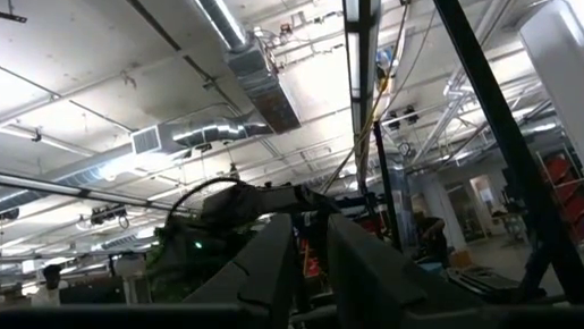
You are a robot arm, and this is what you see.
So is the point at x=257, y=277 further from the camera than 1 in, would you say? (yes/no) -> yes
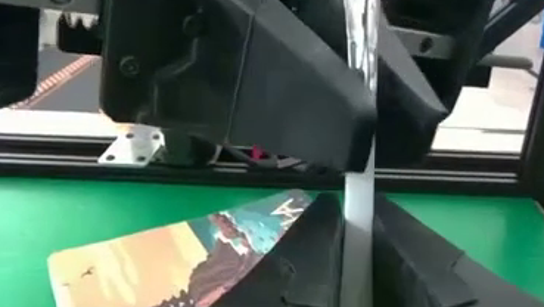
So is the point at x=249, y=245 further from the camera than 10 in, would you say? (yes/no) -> yes
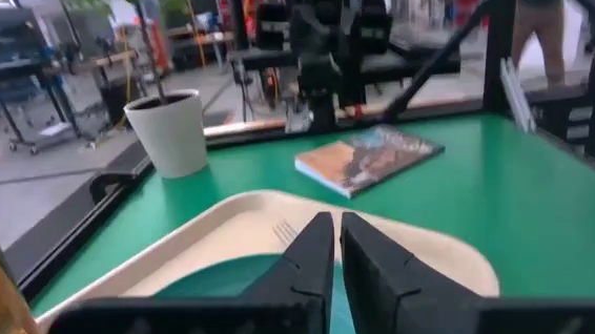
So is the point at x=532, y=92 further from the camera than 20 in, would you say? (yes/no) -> yes
